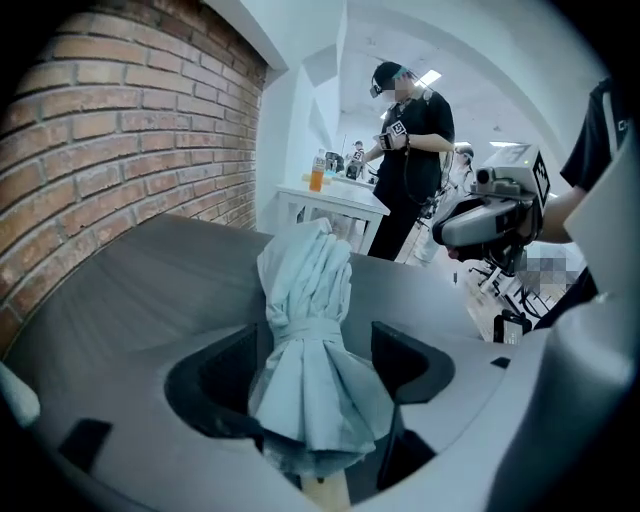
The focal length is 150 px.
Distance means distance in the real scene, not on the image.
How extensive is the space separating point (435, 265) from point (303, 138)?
2.17 meters

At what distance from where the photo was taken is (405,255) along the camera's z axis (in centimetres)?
189.2

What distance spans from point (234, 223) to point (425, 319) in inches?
35.19

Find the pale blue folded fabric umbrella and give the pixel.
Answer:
(311,331)

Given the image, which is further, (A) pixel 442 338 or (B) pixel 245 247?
(B) pixel 245 247

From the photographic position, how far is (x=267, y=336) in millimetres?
146

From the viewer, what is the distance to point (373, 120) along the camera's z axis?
308.3 cm

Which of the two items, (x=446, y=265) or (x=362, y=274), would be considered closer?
(x=362, y=274)

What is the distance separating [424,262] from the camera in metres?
1.80

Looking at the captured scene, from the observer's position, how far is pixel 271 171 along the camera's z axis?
81.4cm

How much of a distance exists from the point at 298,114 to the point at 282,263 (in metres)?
1.02

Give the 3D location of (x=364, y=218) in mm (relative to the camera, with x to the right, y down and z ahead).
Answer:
(235, -186, 770)

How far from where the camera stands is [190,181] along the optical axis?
40.1 cm

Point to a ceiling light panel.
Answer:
(429, 77)

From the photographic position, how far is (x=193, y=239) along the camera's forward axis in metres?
0.26

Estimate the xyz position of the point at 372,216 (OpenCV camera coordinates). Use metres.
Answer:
(0.275, -0.194, 0.754)

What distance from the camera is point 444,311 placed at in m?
0.21

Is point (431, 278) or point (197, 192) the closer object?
point (431, 278)

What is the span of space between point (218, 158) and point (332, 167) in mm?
2537
